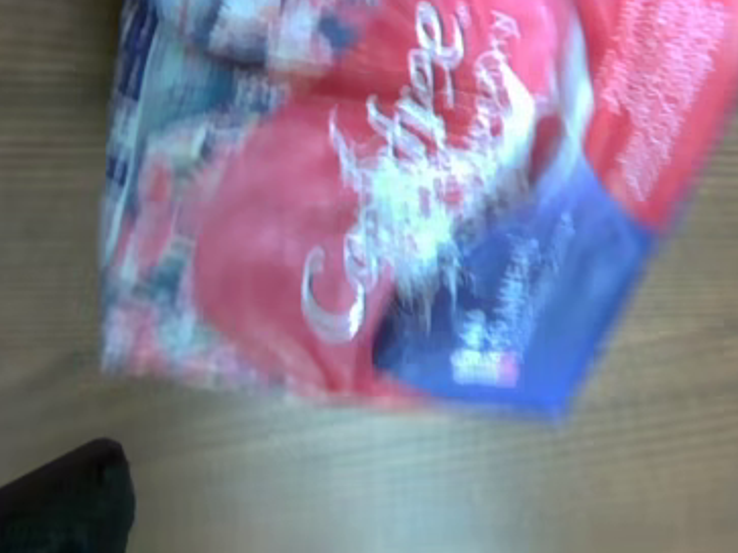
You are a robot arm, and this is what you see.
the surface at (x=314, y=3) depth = 113 mm
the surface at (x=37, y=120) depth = 186 mm
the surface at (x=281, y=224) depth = 135 mm
